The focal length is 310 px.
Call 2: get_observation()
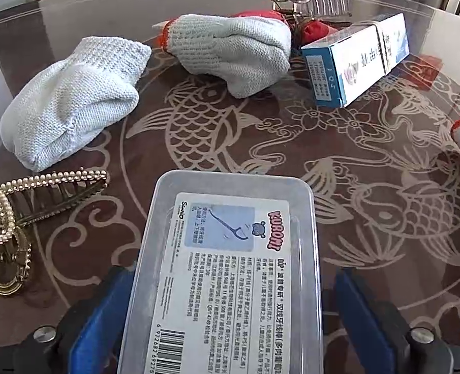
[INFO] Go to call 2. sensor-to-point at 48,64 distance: 23 cm.
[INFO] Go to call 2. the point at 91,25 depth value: 28 cm.
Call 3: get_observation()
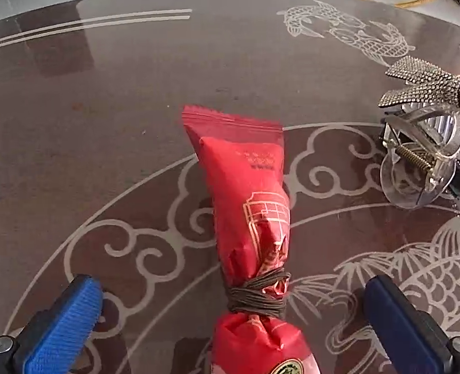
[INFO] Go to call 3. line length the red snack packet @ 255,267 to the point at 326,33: 20 cm.
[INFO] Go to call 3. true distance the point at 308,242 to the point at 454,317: 8 cm.
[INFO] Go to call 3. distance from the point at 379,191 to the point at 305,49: 12 cm.
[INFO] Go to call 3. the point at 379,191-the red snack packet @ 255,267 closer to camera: The red snack packet @ 255,267.
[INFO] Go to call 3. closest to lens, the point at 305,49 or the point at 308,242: The point at 308,242.
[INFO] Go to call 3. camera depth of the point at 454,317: 10 cm.
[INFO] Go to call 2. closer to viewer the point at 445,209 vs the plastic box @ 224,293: The plastic box @ 224,293.
